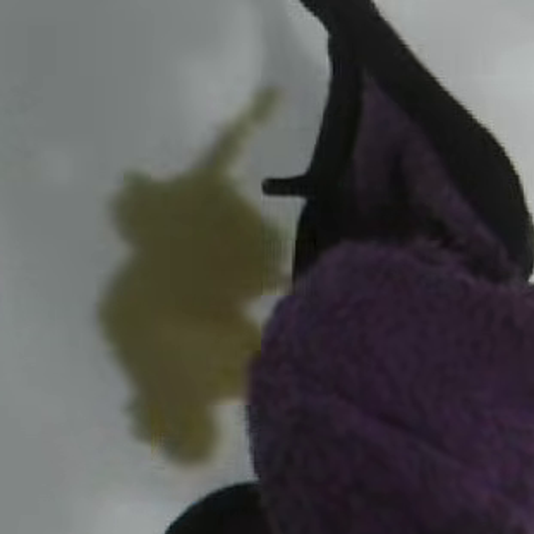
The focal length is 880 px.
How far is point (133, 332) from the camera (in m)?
0.21
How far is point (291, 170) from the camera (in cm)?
20.4
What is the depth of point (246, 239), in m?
0.21
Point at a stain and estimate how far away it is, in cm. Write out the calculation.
Position in the image: (184, 318)
Edges: (168, 454), (210, 146)
Apparent span = √((210 - 168)² + (454 - 146)²) = 311 px
True span ≈ 7.5 cm
Distance = focal length × true span / apparent span = 880 × 7.5 / 311 = 21.2 cm
